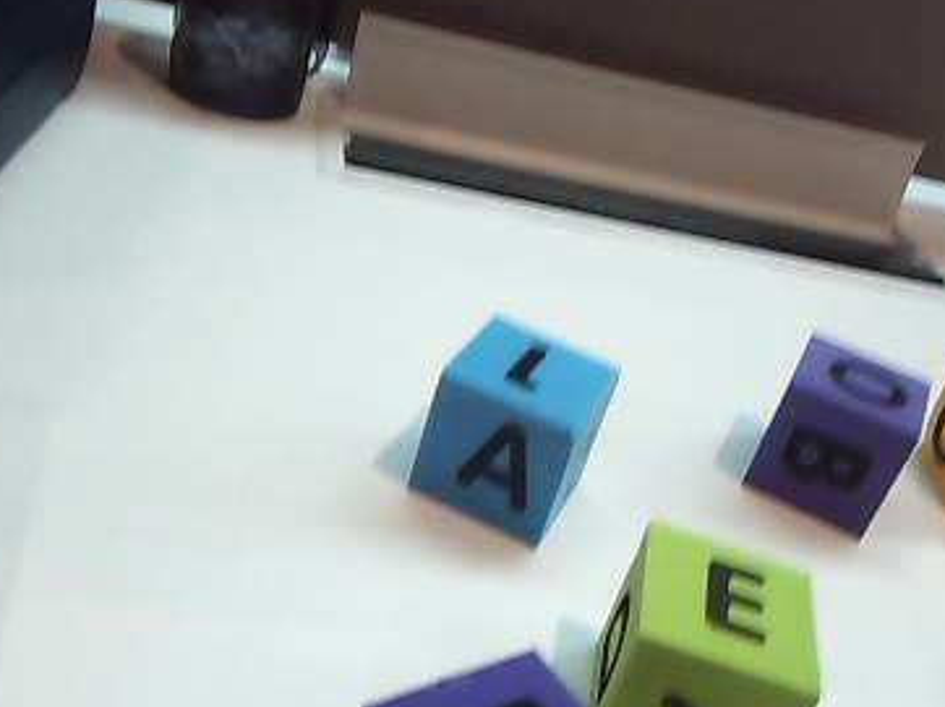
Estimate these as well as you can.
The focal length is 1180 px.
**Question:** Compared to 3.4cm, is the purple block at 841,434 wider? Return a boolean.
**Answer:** True

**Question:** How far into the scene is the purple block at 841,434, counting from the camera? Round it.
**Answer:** About 45cm

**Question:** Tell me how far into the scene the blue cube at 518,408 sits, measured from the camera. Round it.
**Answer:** About 39cm

